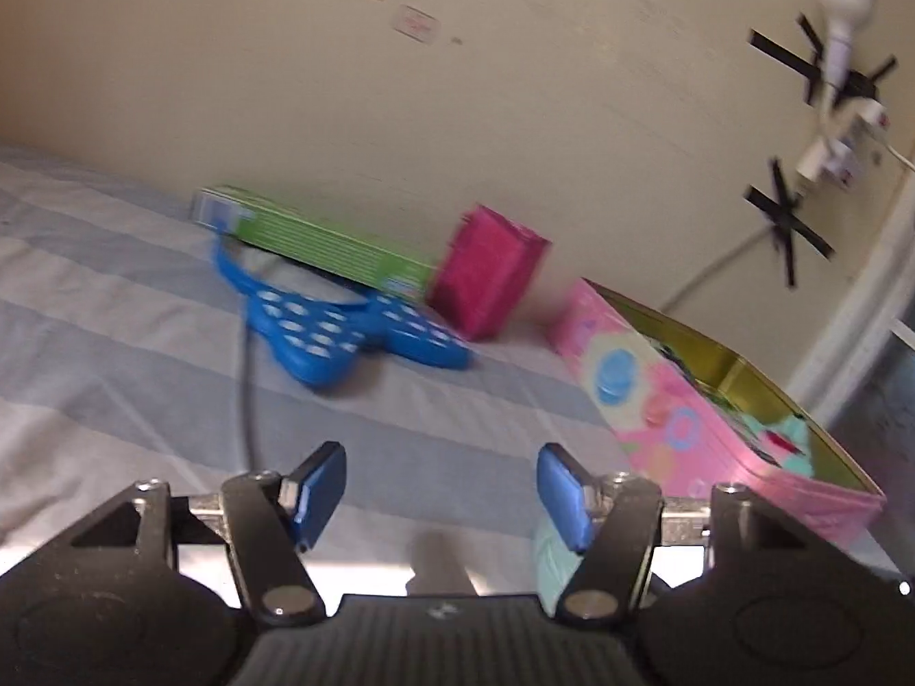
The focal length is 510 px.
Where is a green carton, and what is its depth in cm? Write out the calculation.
Position in the image: (249, 216)
Edge pixels: (303, 263), (319, 221)
Size in the image = √((319 − 303)² + (263 − 221)²) = 45 px
Physical size ≈ 3.4 cm
Depth = focal length × physical size / size in the image = 510 × 3.4 / 45 = 38.5 cm
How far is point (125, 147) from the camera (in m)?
0.363
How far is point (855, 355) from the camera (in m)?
0.616
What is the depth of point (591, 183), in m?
0.466
